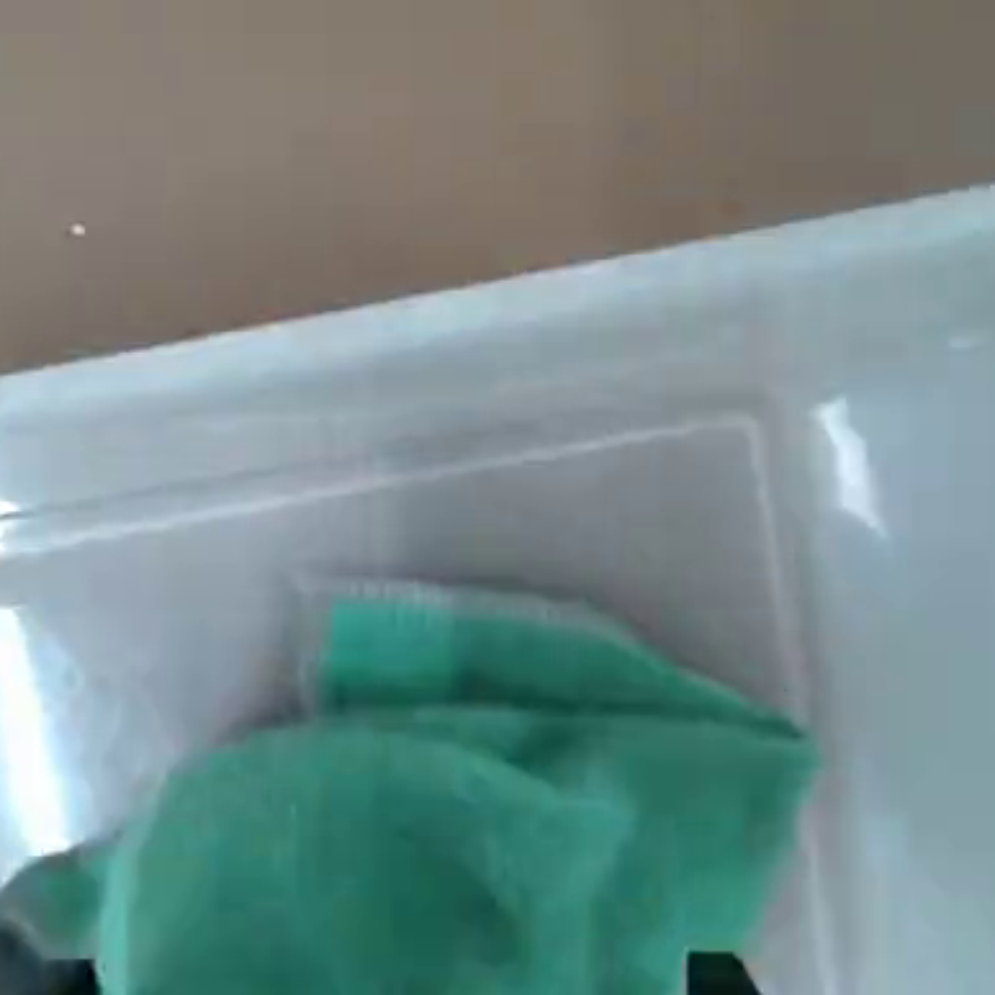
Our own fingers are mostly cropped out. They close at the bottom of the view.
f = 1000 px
- jaw alignment to the green cloth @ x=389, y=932 (millimeters; use signs: + is right and down): (-2, -4)
